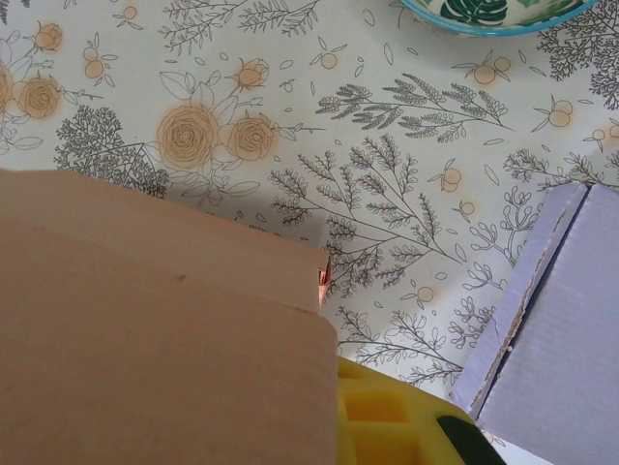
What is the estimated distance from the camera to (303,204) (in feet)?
0.745

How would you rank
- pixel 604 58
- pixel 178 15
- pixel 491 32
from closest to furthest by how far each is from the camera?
pixel 491 32, pixel 604 58, pixel 178 15

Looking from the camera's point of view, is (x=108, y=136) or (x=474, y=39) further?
(x=108, y=136)

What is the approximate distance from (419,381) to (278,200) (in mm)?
136

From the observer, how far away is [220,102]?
0.762 ft

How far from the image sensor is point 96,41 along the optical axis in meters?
0.241

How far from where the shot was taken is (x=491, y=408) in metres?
0.184

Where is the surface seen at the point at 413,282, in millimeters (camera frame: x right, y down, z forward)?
(59, 29, 220)

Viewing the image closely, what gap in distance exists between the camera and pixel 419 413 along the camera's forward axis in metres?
0.064

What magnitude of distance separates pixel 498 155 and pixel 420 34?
83 millimetres

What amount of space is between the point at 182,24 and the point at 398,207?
0.176 meters

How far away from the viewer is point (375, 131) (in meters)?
0.221

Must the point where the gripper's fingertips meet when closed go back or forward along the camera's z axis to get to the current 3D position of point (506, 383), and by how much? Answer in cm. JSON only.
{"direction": "forward", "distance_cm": 9.0}

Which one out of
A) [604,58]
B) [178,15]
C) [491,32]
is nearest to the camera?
[491,32]

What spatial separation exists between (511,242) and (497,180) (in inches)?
1.42

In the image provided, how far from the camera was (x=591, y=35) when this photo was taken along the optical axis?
0.207 m

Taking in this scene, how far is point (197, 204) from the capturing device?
0.234 m

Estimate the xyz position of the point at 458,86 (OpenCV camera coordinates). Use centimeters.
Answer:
(8.4, -8.3, 21.5)

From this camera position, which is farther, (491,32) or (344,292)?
(344,292)

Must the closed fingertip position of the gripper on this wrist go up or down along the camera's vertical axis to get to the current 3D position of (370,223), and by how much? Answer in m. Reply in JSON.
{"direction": "up", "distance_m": 0.041}

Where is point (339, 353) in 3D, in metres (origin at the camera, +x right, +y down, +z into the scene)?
(0.016, 0.072, 0.224)

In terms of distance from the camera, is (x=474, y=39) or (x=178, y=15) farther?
(x=178, y=15)

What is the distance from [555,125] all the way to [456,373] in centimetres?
15.1

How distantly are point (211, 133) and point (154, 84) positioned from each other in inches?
1.95

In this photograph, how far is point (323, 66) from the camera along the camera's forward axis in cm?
22.5

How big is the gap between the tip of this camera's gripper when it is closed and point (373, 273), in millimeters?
134

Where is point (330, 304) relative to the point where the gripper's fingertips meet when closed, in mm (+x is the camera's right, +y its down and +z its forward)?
(9, 7, 132)
